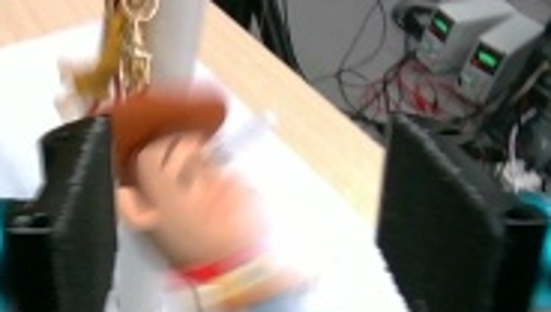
Q1. Measure the straight-line distance from the spot at pixel column 288, row 115 to the spot at pixel column 4, row 217. (Unit: centimeters)
A1. 35.7 cm

Q2. Which of these is closer to the viewer: the spot at pixel column 238, row 100 or the spot at pixel column 309, row 61?
A2. the spot at pixel column 238, row 100

Q3. I'd like the distance from the camera to the spot at pixel column 486, row 19. (Unit: centimeters)
A3. 163.9 cm

Q4. Depth-wise, which is further back, the spot at pixel column 133, row 277 or the spot at pixel column 4, row 217?
A4. the spot at pixel column 133, row 277

Q5. Can you tell me which is farther away, the spot at pixel column 318, row 61 or the spot at pixel column 288, row 115?
A5. the spot at pixel column 318, row 61

Q6. What's the as-the-crow-flies distance from the spot at pixel column 486, row 19 to the spot at pixel column 238, row 100 (centimeters)?
A6. 134.4 cm

Q7. Estimate how far the spot at pixel column 133, row 277 lies from the spot at pixel column 309, row 61 in the physical scene. (Unit: centimeters)
A7. 148.1 cm

